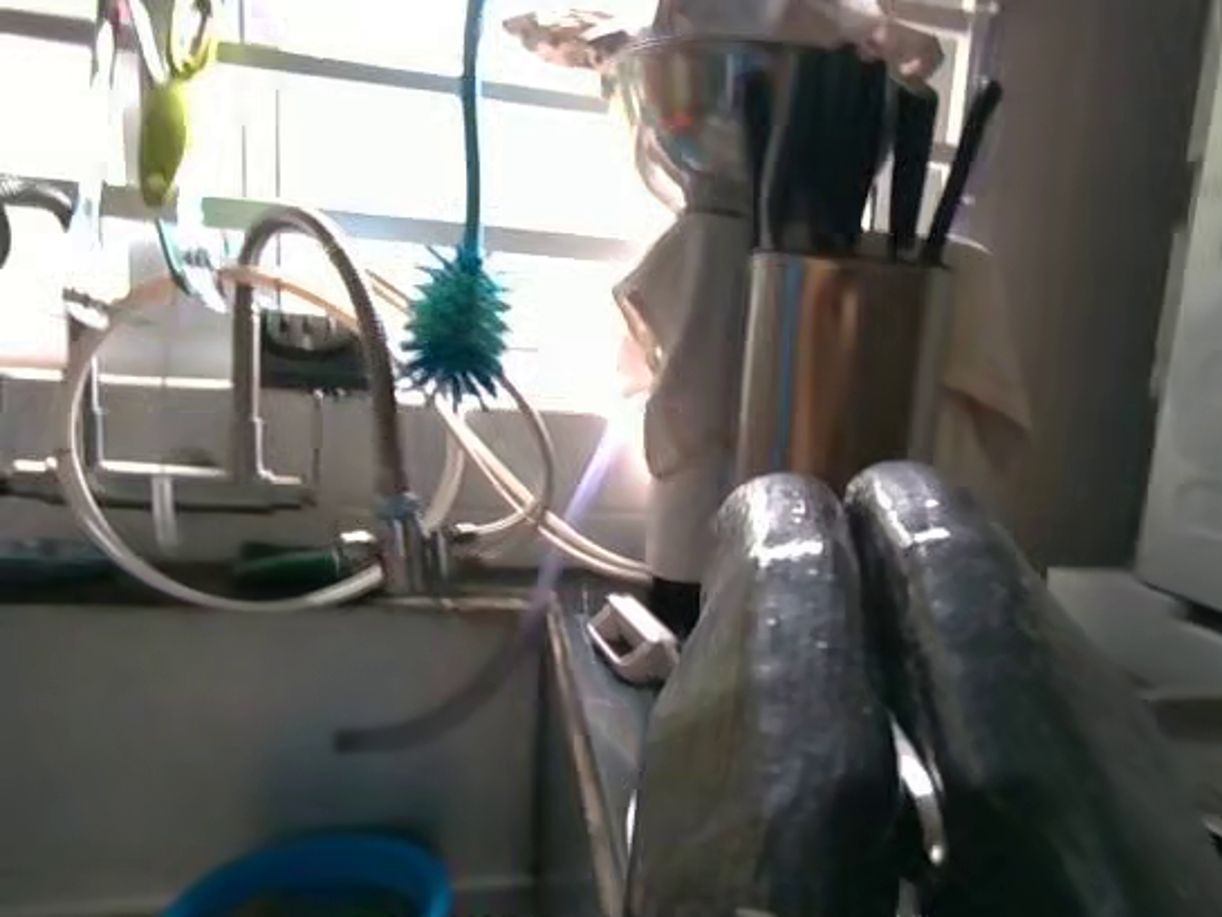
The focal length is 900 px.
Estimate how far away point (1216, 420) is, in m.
0.56
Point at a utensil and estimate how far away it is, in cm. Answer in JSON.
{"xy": [989, 95], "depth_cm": 45.8}
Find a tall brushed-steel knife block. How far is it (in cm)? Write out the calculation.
Location: (844, 330)
Opposite edges: (745, 365), (937, 381)
Span in the image = sqrt((937 - 745)**2 + (381 - 365)**2) = 193 px
Physical span ~ 10.1 cm
Distance = focal length * physical span / span in the image = 900 * 10.1 / 193 = 47.1 cm
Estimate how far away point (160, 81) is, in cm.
53.5
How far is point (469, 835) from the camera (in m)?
0.65
